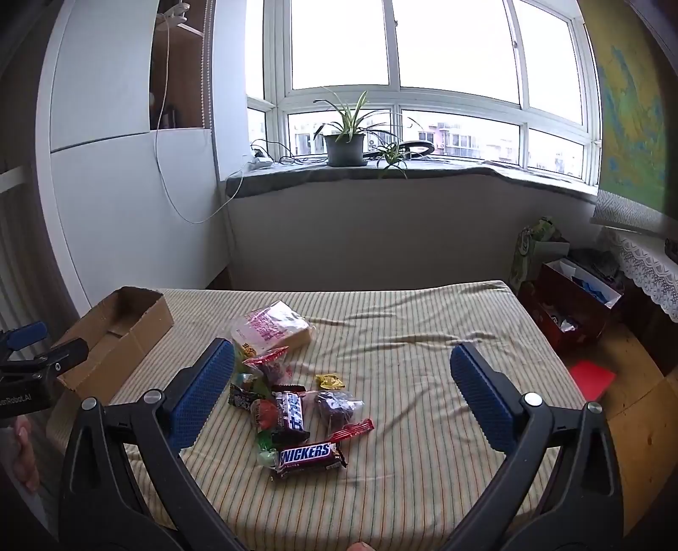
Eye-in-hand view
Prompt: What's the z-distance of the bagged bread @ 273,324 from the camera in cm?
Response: roughly 35.8 centimeters

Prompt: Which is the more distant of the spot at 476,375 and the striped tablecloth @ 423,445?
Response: the striped tablecloth @ 423,445

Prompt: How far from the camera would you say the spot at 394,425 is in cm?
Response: roughly 24.1 centimeters

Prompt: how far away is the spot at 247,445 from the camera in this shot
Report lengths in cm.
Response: roughly 21.9 centimeters

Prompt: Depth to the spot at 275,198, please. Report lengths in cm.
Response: roughly 83.7 centimeters

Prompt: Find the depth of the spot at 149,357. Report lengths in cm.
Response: roughly 32.6 centimeters

